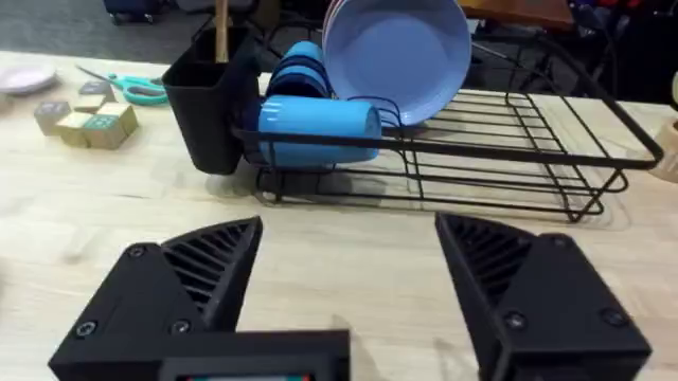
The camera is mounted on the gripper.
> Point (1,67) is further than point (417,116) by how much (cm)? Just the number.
10.5
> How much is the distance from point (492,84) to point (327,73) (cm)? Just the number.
236.0
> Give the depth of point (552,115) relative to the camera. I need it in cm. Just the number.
57.7
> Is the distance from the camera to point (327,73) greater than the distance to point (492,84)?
no
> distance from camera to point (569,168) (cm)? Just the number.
47.8
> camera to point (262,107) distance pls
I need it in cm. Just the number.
37.0
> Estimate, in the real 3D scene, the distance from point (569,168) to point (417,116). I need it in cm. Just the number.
19.6
